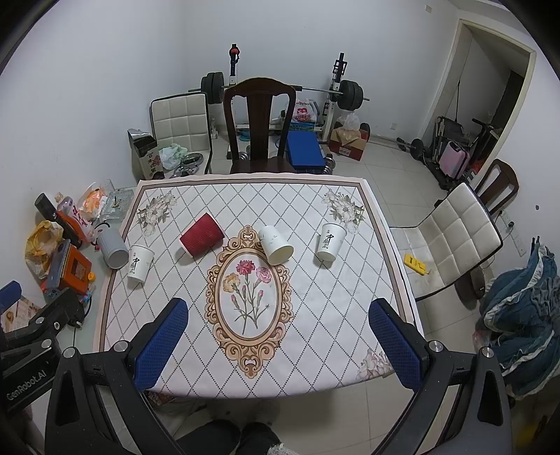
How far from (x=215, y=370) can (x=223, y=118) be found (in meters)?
2.407

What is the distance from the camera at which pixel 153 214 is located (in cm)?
63.9

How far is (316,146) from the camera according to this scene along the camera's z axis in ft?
5.915

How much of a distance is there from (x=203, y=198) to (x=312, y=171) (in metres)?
1.241

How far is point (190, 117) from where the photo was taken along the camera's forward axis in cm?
117.9

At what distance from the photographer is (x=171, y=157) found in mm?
1166

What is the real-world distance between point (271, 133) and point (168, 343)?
2.538m

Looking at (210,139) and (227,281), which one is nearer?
(227,281)

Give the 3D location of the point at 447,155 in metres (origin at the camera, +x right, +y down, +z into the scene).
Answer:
(2.133, -1.040, 1.945)

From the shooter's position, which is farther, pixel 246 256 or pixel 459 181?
pixel 459 181

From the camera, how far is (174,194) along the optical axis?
694mm

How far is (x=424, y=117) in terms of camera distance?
2.134 meters

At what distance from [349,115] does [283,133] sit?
1.063 meters

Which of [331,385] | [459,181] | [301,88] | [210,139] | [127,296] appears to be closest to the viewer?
[331,385]

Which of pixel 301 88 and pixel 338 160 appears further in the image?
pixel 338 160

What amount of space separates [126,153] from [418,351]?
135.5 cm

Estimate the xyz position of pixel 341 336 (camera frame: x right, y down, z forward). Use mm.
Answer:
(152, 241, 473)

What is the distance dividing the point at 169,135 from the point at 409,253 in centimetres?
166.7

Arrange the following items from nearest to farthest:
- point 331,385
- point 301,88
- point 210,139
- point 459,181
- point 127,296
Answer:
point 331,385
point 127,296
point 210,139
point 301,88
point 459,181

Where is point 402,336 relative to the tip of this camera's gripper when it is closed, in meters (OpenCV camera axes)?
(0.053, 0.006, -0.054)

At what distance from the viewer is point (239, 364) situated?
420 mm

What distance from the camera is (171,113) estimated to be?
1129mm

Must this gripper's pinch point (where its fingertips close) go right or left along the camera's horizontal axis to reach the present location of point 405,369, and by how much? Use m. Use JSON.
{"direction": "right", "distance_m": 0.053}

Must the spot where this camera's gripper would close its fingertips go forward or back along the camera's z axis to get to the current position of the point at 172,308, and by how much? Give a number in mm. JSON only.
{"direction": "back", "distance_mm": 33}

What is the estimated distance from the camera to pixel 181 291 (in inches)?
19.92

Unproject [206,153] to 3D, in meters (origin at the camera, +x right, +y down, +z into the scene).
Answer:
(-0.491, -0.575, 1.338)

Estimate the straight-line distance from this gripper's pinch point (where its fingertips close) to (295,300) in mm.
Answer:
412
